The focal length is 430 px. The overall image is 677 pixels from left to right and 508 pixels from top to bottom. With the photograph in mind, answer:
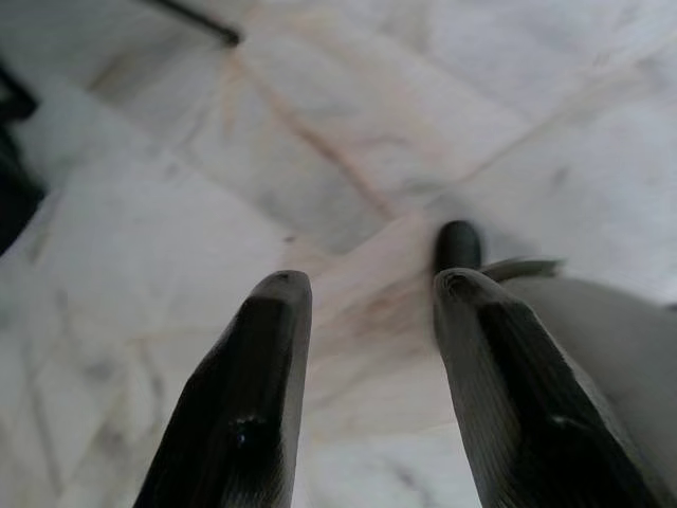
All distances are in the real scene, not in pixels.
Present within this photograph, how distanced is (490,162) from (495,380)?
607 millimetres

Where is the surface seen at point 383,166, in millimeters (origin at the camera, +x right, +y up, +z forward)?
(62, 130, 651)

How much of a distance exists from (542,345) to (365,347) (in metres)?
0.62

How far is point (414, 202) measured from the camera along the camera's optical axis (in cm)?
64.4

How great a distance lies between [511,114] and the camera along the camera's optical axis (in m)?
0.61

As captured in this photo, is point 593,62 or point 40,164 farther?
point 40,164

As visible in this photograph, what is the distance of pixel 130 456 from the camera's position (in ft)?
2.69

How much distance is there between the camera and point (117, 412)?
0.82 meters

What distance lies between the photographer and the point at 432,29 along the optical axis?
24.88 inches

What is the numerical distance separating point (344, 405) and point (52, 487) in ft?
2.17

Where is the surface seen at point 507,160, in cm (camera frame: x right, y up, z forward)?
(23.8, 13.3, 61.7)

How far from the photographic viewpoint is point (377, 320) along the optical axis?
66.2cm

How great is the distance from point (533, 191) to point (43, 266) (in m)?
0.92

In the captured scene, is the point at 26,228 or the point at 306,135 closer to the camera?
the point at 306,135

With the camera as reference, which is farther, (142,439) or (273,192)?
(142,439)

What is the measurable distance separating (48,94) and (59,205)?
0.755 feet

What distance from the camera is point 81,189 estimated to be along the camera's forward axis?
2.773ft

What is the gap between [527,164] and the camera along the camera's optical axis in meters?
0.61

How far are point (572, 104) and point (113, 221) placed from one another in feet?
2.70

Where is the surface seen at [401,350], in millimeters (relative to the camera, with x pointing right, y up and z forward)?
(90, -153, 655)

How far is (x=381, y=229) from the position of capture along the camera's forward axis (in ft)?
2.15
